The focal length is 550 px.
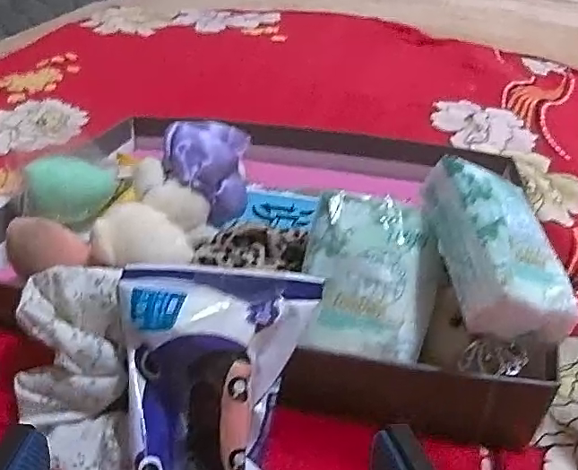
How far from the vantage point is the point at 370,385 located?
20.9 centimetres

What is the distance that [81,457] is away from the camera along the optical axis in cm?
19.4

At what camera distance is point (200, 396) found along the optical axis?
0.183 m

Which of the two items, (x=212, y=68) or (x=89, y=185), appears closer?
(x=89, y=185)

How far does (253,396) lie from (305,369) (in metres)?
0.029

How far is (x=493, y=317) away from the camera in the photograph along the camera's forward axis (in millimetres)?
189

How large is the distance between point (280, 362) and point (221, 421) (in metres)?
0.032

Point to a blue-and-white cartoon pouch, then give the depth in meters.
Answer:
(197, 398), 0.183 meters

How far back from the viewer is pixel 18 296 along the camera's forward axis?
0.240 meters

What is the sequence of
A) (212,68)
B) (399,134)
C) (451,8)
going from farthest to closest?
1. (451,8)
2. (212,68)
3. (399,134)

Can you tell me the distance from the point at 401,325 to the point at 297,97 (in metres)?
0.357

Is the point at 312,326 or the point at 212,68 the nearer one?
the point at 312,326

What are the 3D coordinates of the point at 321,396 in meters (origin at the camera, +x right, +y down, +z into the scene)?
(0.014, 0.065, 0.217)

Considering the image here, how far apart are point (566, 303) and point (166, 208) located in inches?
7.53

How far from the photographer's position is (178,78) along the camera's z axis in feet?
1.848

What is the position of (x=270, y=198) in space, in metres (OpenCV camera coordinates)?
(-0.012, -0.024, 0.373)

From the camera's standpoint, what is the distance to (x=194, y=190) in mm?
282

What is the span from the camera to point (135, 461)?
17.6 cm
